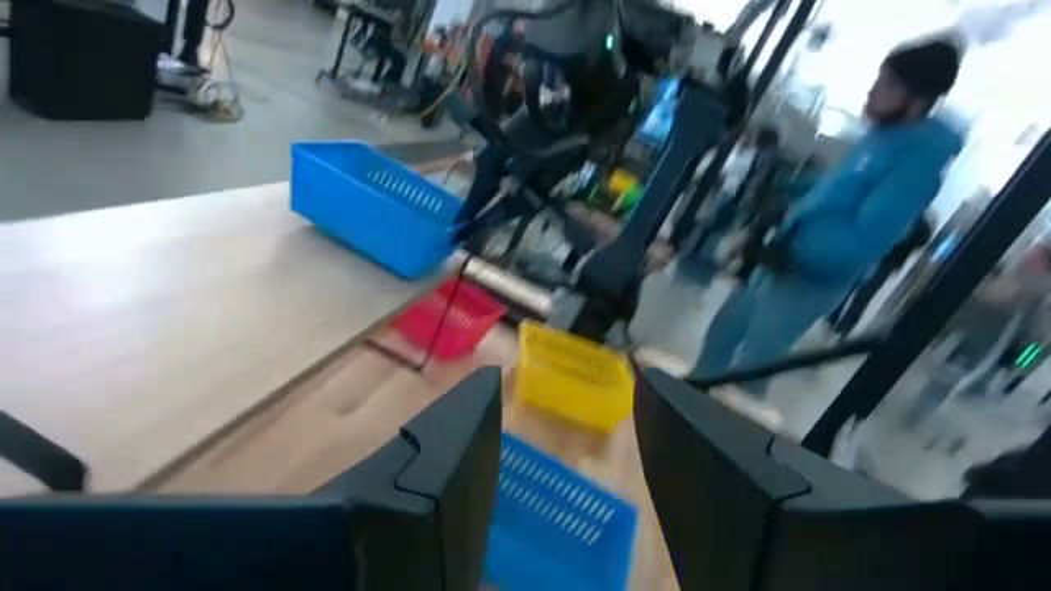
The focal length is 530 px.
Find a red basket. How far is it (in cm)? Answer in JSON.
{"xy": [462, 325], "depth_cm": 63.8}
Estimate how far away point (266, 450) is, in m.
0.429
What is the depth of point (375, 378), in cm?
56.8
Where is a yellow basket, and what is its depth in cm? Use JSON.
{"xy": [588, 366], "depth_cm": 71.3}
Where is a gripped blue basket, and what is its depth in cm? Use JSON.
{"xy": [363, 197], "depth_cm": 42.6}
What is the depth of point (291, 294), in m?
0.365
